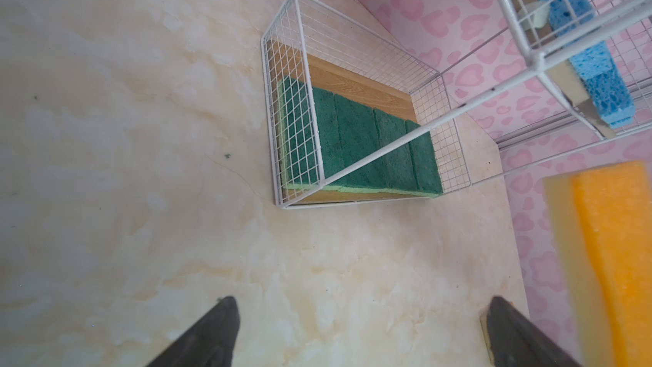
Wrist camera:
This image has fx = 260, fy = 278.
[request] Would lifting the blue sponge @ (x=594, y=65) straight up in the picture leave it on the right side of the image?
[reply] Yes
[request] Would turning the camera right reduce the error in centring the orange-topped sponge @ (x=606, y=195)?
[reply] Yes
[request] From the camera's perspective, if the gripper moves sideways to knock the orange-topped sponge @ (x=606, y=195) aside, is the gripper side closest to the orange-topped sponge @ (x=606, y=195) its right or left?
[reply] Right
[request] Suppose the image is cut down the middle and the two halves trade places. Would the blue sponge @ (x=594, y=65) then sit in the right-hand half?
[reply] No
